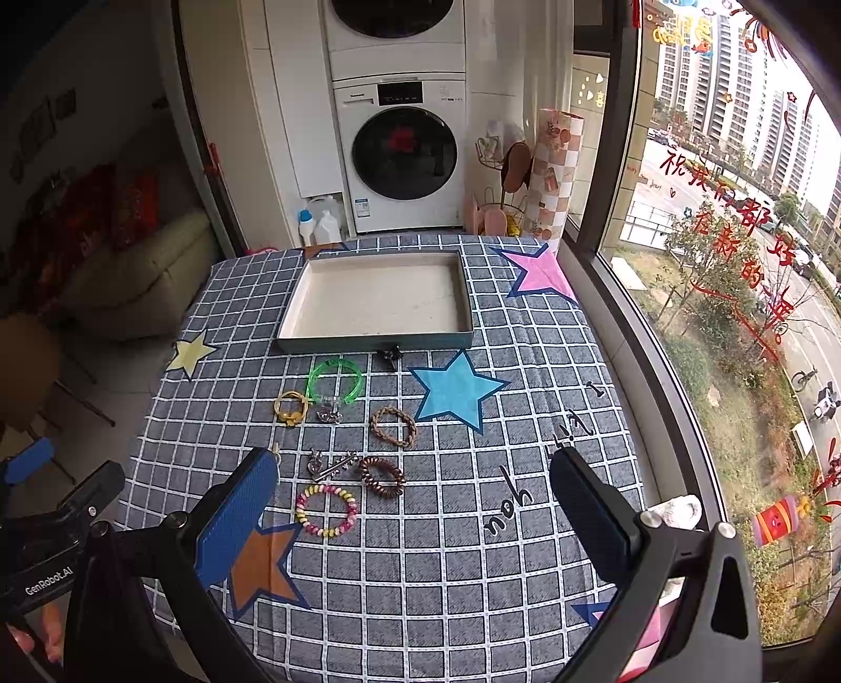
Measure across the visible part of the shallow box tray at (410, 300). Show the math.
Actual size ≈ 30.3 cm
Opposite edges: (288, 305), (469, 299)
Size in pixels = √((469 - 288)² + (305 - 299)²) = 181 px
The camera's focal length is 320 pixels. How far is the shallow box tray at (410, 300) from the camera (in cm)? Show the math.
Depth = focal length × actual size / size in pixels = 320 × 30.3 / 181 = 53.6 cm
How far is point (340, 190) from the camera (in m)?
1.470
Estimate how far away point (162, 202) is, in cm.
111.5
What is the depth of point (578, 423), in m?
0.376
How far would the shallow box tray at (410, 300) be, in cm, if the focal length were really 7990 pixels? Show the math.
Depth = focal length × actual size / size in pixels = 7990 × 30.3 / 181 = 1337.6 cm
